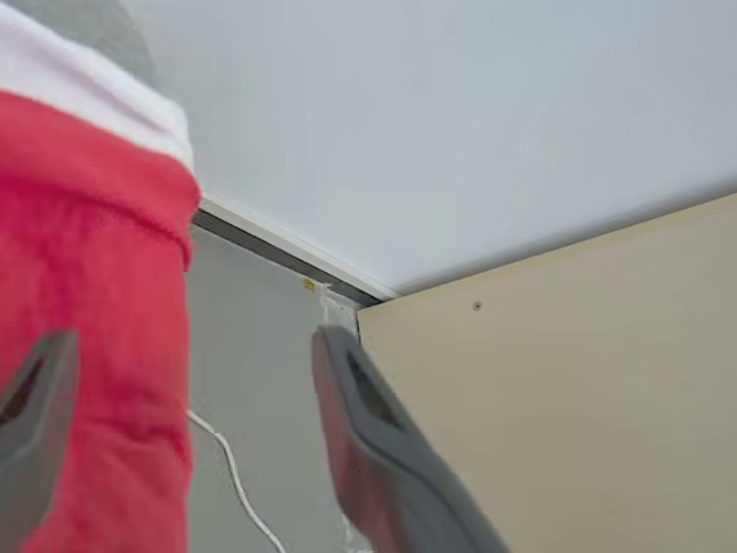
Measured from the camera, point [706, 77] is 706 mm away.
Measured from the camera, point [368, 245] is 908 mm away.
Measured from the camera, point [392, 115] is 674 mm away.
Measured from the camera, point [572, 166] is 805 mm away.
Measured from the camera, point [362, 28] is 574 mm away.
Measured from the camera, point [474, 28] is 597 mm away.
